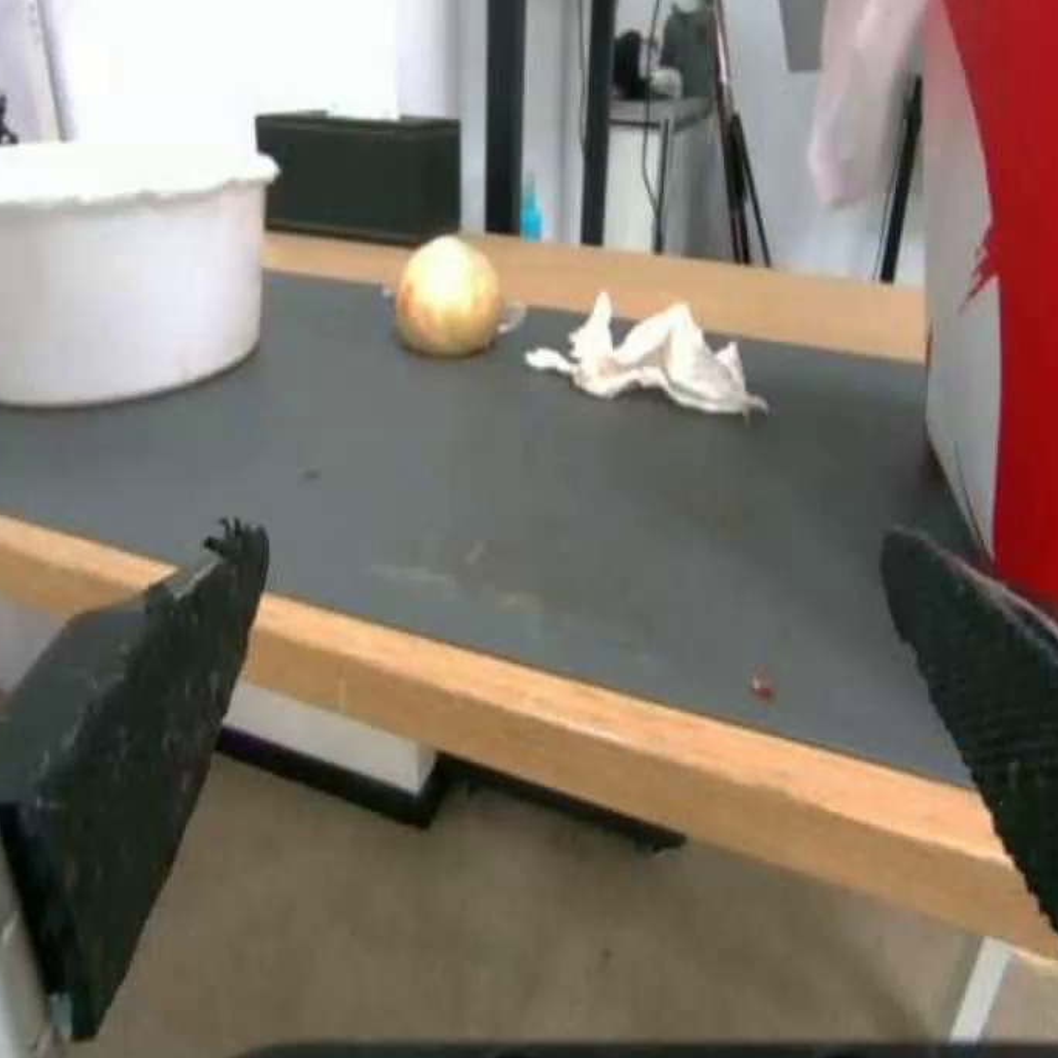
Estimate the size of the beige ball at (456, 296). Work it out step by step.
Real size ~ 7.6 cm
Opposite edges: (395, 296), (503, 296)
Size in the image = 503 - 395 = 108 px
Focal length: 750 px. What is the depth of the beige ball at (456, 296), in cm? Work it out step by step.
Distance = focal length * real size / size in the image = 750 * 7.6 / 108 = 52.8 cm
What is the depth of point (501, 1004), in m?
1.04
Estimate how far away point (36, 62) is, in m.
1.04
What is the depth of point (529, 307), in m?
0.64
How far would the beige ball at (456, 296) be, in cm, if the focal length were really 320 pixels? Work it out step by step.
Distance = focal length * real size / size in the image = 320 * 7.6 / 108 = 22.5 cm
